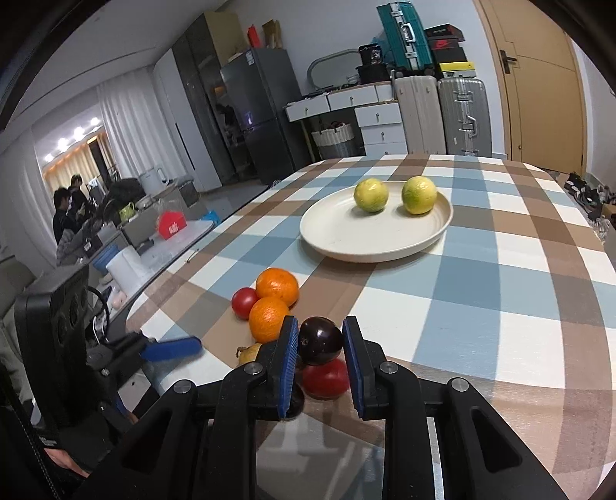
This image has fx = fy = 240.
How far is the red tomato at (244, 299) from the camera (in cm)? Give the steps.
Physical size ≈ 3.0 cm
Endpoints: (236, 314), (251, 287)
Size in the image = √((251 - 236)² + (314 - 287)²) = 31 px
Depth = focal length × physical size / size in the image = 240 × 3.0 / 31 = 23.2 cm
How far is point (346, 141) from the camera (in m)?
1.756
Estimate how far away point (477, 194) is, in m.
0.312
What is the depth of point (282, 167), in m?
2.169
